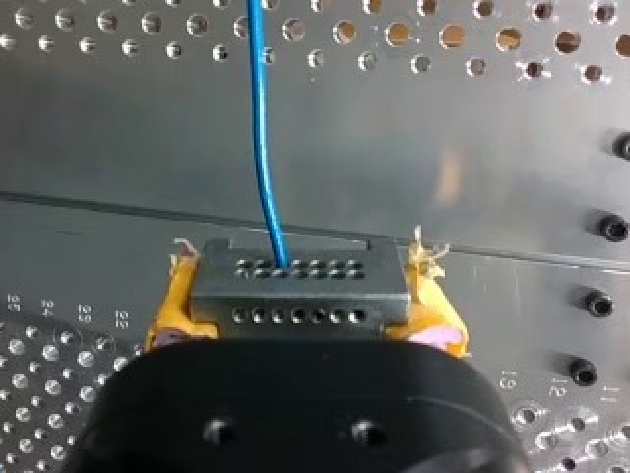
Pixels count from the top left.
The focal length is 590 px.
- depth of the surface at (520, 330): 24.5 centimetres
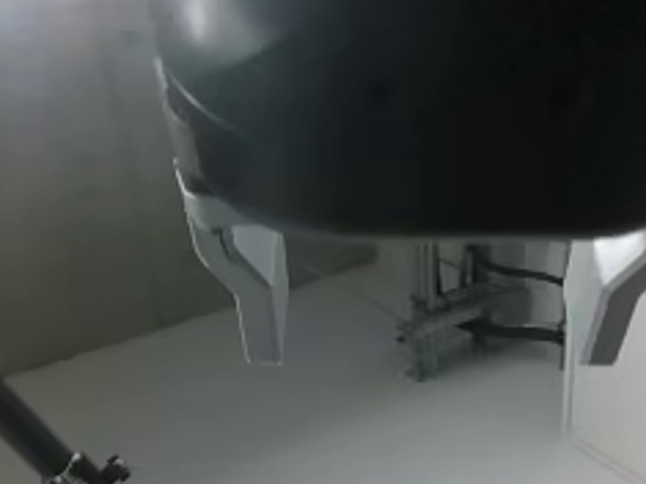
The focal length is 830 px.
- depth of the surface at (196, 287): 251.8 centimetres
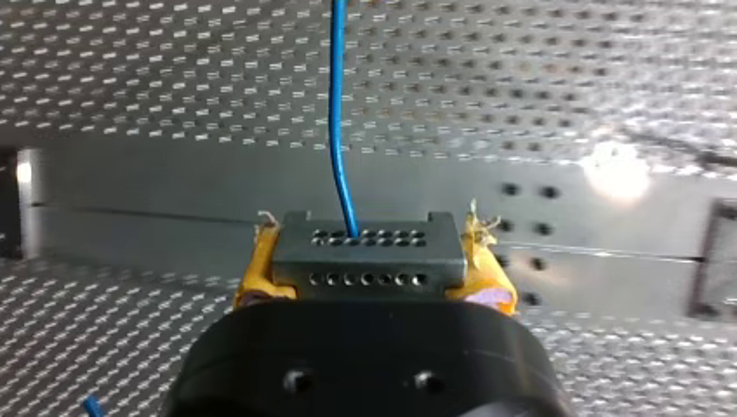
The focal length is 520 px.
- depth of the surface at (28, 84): 44.0 centimetres
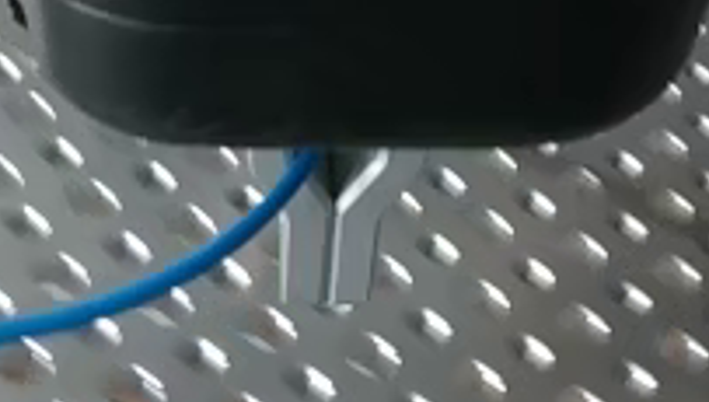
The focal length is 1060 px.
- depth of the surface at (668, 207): 24.3 centimetres
